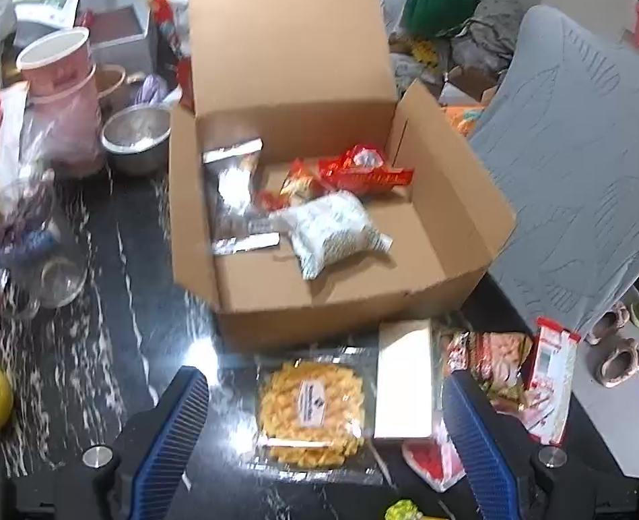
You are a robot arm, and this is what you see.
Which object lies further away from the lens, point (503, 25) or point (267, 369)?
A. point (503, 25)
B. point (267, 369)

A

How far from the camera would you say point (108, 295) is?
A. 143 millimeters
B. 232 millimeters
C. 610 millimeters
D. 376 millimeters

D

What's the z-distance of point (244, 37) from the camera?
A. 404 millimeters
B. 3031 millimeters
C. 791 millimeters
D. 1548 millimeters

A

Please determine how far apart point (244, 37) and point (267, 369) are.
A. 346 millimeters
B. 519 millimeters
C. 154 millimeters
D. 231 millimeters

A

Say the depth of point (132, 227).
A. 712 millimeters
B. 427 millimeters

B

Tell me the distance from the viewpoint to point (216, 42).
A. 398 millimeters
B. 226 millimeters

A

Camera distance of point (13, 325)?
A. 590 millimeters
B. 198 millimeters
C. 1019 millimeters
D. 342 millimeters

D

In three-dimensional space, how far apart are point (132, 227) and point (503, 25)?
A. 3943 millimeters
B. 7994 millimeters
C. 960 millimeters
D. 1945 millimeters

D

